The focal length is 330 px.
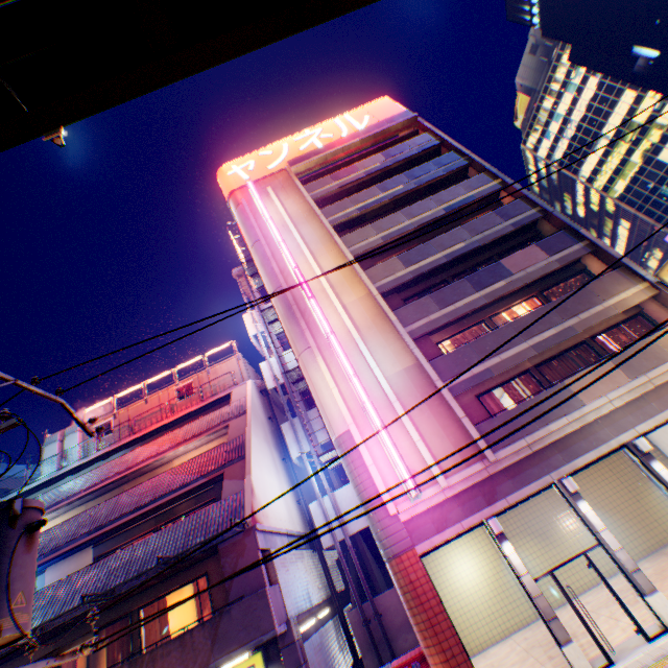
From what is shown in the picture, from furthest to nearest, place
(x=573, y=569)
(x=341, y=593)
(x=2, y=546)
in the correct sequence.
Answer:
1. (x=341, y=593)
2. (x=573, y=569)
3. (x=2, y=546)

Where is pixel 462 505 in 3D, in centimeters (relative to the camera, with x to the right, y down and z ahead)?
(444, 592, 1151)

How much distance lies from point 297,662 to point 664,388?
51.2 ft

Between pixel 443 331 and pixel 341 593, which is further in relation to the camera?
pixel 341 593

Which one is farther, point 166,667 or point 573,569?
point 573,569

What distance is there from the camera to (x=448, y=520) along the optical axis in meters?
11.4

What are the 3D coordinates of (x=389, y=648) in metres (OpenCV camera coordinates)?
(2.22, 12.49, 13.26)

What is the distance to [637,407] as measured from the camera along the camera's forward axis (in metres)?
12.1

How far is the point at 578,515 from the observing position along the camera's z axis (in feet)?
36.1

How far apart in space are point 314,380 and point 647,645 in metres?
12.9

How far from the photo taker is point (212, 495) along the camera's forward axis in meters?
15.5

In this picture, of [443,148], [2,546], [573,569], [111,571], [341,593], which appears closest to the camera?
[2,546]

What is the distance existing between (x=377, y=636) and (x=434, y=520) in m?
6.81

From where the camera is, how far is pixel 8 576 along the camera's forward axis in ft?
13.2

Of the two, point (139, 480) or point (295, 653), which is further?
point (139, 480)

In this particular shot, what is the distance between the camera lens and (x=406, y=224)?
755 inches

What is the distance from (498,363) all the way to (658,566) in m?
10.4

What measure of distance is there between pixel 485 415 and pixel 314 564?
11104mm

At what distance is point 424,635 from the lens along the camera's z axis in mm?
10078

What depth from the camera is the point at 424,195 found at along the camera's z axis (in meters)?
22.3

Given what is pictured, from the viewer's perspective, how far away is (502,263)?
53.9ft

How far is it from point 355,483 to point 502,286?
436 inches

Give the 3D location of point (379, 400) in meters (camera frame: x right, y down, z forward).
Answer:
(1.91, 2.79, 14.05)
